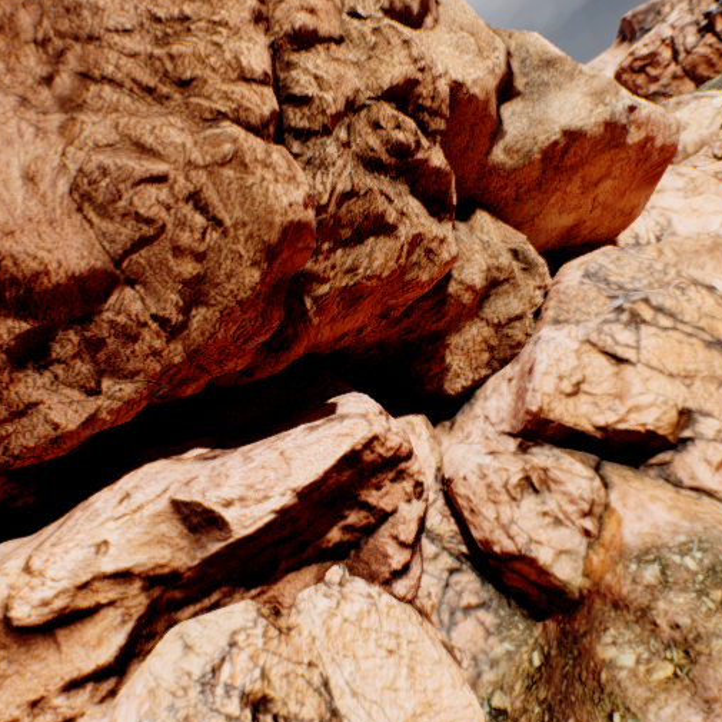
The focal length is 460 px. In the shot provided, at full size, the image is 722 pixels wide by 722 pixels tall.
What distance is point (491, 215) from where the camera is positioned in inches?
557

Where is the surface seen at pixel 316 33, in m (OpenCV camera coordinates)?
(-0.86, -6.44, 8.91)

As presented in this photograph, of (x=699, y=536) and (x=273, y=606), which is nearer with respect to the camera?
(x=699, y=536)

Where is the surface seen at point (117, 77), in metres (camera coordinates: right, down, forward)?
(-4.05, -4.75, 7.72)

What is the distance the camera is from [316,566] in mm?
11252

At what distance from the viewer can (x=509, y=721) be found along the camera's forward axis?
410 inches

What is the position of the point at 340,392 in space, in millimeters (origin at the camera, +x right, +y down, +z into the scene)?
(-541, 877, 12958)

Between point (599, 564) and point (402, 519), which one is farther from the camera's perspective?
point (402, 519)

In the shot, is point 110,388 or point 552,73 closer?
point 110,388

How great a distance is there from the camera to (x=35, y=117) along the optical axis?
763 centimetres

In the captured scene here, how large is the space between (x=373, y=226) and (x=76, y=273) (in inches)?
227

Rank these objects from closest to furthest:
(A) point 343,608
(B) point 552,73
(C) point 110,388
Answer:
(C) point 110,388 → (A) point 343,608 → (B) point 552,73

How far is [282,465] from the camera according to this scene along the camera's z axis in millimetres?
9452

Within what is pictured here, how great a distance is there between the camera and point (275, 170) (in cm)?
740

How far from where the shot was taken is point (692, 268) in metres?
15.4

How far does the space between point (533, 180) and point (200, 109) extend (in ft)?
32.7

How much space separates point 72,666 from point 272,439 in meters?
5.08

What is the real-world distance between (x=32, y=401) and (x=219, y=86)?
6.33 m

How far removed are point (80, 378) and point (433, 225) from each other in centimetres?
807

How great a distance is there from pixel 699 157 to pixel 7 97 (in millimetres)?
31556

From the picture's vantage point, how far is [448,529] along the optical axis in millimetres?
12963

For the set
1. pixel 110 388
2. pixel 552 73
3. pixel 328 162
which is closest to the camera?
pixel 110 388

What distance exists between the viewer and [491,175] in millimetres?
13293
